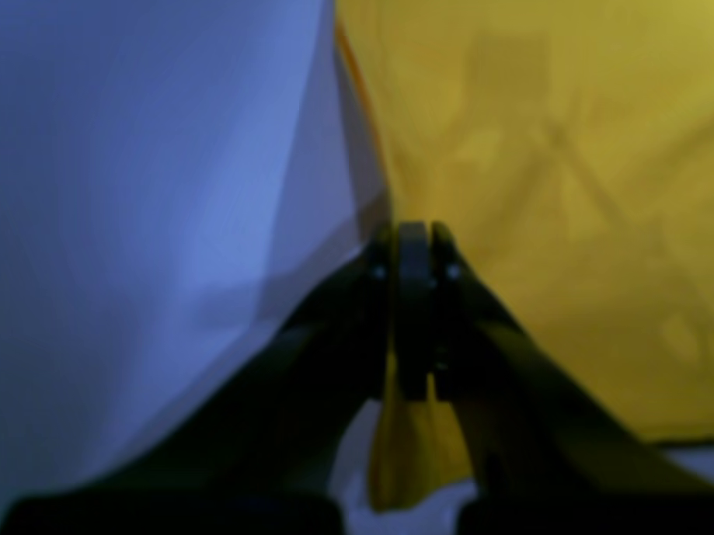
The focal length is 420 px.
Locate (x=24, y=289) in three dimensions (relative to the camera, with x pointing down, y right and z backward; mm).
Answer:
(7, -99, -139)

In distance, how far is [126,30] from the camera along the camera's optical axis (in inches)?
6.58

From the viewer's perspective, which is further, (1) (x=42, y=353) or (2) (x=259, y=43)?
(2) (x=259, y=43)

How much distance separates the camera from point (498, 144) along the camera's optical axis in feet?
0.547

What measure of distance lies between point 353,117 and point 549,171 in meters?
0.085

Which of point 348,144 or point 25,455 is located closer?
point 25,455

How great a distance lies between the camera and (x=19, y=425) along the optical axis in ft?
0.424

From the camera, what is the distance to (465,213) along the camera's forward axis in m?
0.160

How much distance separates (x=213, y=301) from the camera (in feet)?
0.489

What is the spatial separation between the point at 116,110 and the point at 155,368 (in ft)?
0.299

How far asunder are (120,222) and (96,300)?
2.6cm

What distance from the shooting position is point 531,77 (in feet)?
0.565

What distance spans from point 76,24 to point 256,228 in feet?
0.320

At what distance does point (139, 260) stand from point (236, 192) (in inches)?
1.55

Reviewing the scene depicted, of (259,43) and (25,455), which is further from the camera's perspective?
(259,43)

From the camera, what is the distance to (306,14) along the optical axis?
0.619ft

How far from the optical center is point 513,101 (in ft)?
0.559

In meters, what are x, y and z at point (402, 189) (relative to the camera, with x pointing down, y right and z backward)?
(-0.030, 0.018, -0.162)

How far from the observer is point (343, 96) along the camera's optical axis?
0.181 metres

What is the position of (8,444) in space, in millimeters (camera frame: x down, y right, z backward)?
(49, -96, -128)
